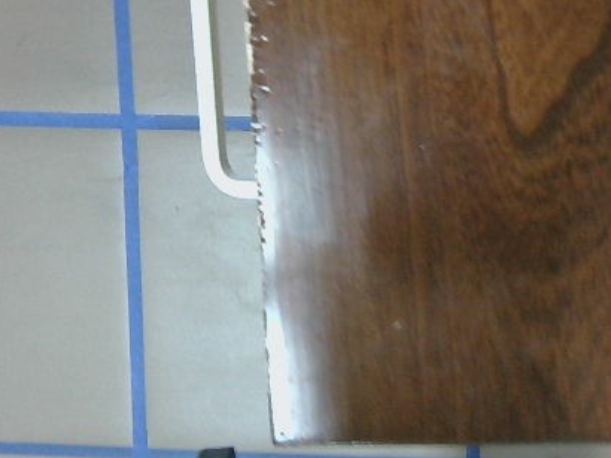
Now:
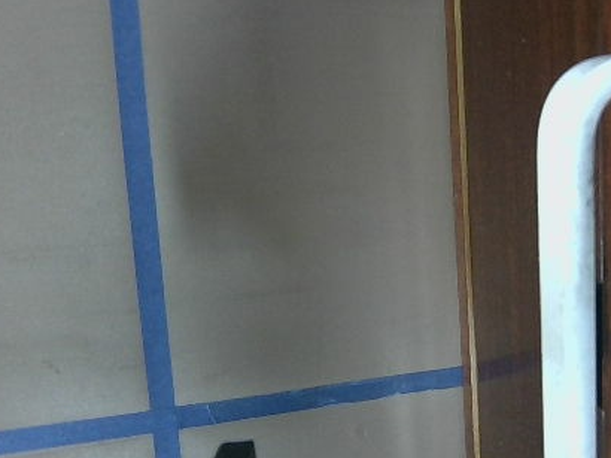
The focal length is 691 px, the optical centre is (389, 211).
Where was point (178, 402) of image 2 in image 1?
[136, 112]
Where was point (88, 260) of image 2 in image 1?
[89, 14]
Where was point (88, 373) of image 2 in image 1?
[86, 85]
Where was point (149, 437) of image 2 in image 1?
[118, 131]
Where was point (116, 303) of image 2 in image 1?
[104, 43]
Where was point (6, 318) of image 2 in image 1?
[45, 44]
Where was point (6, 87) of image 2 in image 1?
out of view
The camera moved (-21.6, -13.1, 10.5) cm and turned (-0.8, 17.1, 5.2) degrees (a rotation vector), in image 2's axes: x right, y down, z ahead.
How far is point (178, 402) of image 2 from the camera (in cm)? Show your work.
Match in image 1: (136, 112)
Lens distortion: small
With the camera's turn undone = (136, 112) rotated by (0.8, -17.1, -5.2) degrees = (-147, 121)
Disparity in x = -147 − 178 = -325 px
Pixels from centre = -147 − 389 = -536 px
Depth = (focal length × move right − pixels from centre × move ahead) ÷ disparity = (691 × (-21.6) − (-536) × 10.5) ÷ (-325) = (-14925.6 − (-5628)) ÷ (-325) = -9297.6 ÷ (-325) = 28.6 cm
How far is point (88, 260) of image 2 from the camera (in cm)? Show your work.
Match in image 1: (89, 14)
Lens distortion: small
With the camera's turn undone = (89, 14) rotated by (0.8, -17.1, -5.2) degrees = (-228, 5)
Disparity in x = -228 − 88 = -316 px
Pixels from centre = -228 − 389 = -617 px
Depth = (focal length × move right − pixels from centre × move ahead) ÷ disparity = (691 × (-21.6) − (-617) × 10.5) ÷ (-316) = (-14925.6 − (-6478.5)) ÷ (-316) = -8447.1 ÷ (-316) = 26.7 cm
